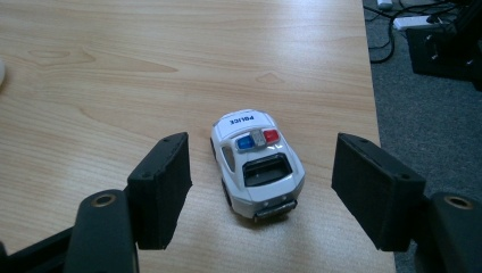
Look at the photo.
### I'm about to grab the little toy police car. How wide is it? Use centimetres.
3.8 centimetres

### Need depth of the little toy police car from the camera. Use centimetres.
11.7 centimetres

